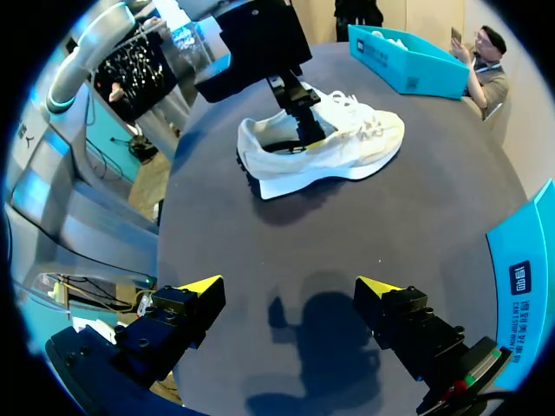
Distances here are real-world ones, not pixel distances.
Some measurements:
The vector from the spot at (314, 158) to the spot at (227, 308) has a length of 252 millimeters.
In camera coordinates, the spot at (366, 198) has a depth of 266 millimeters.
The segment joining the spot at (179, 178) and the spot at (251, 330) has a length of 358 millimeters.
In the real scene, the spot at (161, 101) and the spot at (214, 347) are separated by 1323 millimeters, point to point.
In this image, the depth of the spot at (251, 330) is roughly 222 millimeters.
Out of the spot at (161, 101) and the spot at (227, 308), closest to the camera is the spot at (227, 308).
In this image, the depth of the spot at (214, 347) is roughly 216 millimeters.
